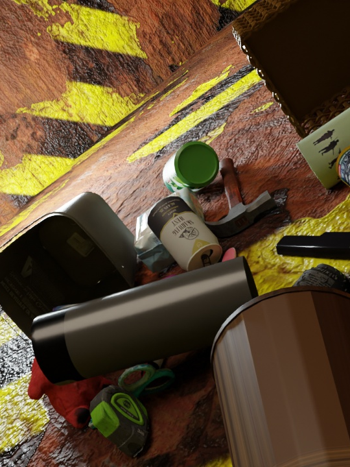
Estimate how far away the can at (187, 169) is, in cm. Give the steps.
Opposite edges: (162, 169), (219, 169)
Real size across the view ≈ 10.5 cm
Apparent size = 219 − 162 = 57 px
Focal length ≈ 590 px
Distance from the camera = focal length × real size / apparent size = 590 × 10.5 / 57 = 108.7 cm
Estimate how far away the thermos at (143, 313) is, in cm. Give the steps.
Opposite edges: (34, 356), (256, 291)
Real size across the view ≈ 25.1 cm
Apparent size = √((256 − 34)² + (356 − 291)²) = 231 px
Distance from the camera = focal length × real size / apparent size = 590 × 25.1 / 231 = 64.1 cm
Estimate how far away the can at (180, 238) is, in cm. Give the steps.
Opposite edges: (158, 201), (208, 265)
Real size across the view ≈ 11.6 cm
Apparent size = √((208 − 158)² + (265 − 201)²) = 81 px
Distance from the camera = focal length × real size / apparent size = 590 × 11.6 / 81 = 84.5 cm
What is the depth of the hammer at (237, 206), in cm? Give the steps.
Opposite edges: (220, 161), (273, 208)
Real size across the view ≈ 12.0 cm
Apparent size = √((273 − 220)² + (208 − 161)²) = 71 px
Distance from the camera = focal length × real size / apparent size = 590 × 12.0 / 71 = 99.7 cm
